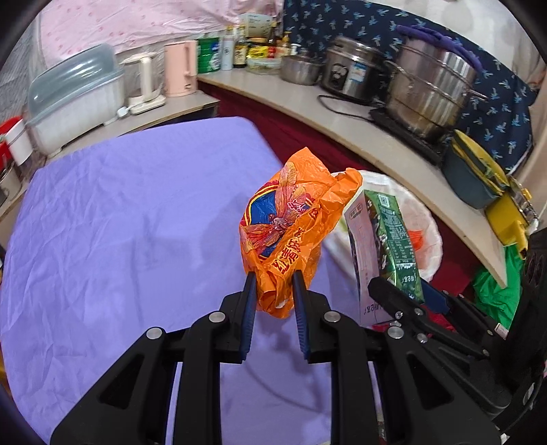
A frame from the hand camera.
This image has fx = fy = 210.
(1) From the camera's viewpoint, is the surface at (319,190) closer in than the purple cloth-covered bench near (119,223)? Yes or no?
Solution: yes
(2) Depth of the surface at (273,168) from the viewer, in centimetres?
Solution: roughly 40.5 centimetres
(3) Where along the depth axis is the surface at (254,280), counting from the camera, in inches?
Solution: roughly 4.4 inches
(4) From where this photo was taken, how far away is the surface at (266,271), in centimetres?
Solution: roughly 11.8 centimetres
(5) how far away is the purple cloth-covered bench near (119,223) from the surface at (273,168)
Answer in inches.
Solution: roughly 11.8 inches
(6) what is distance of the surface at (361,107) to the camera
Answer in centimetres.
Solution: roughly 67.6 centimetres
